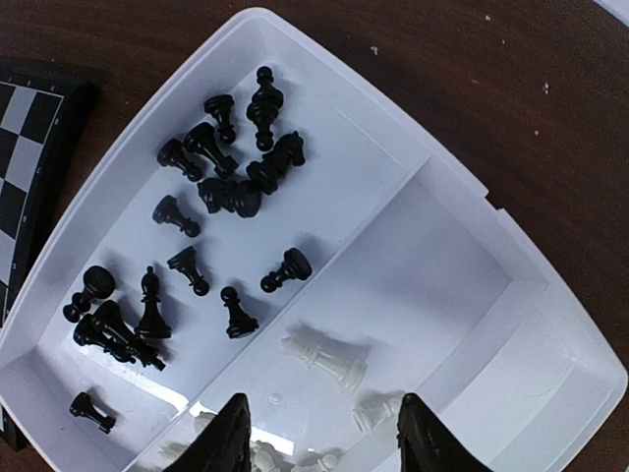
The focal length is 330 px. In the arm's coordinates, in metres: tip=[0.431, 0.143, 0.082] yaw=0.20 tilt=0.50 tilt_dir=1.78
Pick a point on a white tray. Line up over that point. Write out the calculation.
White tray: at (550, 324)
Spot straight below the gripper: (325, 357)
Offset right in the picture ≈ 0.125 m
Offset up in the picture ≈ 0.006 m
Picture right, in the arm's axes = (cos(yaw), sin(yaw)) = (cos(0.20), sin(0.20)) = (0.980, 0.199)
Picture up, in the arm's axes = (-sin(yaw), cos(yaw)) = (-0.199, 0.980)
Move = offset right × picture right + offset up × picture up = 0.125 × (0.980, 0.199) + 0.006 × (-0.199, 0.980) = (0.121, 0.031) m
Goal = tip + move = (0.431, 0.143) + (0.121, 0.031) = (0.552, 0.174) m
Distance to move = √(0.121² + 0.031²) = 0.125 m
Lined up before the move (within 0.02 m)? 0.125 ≥ 0.02, so no
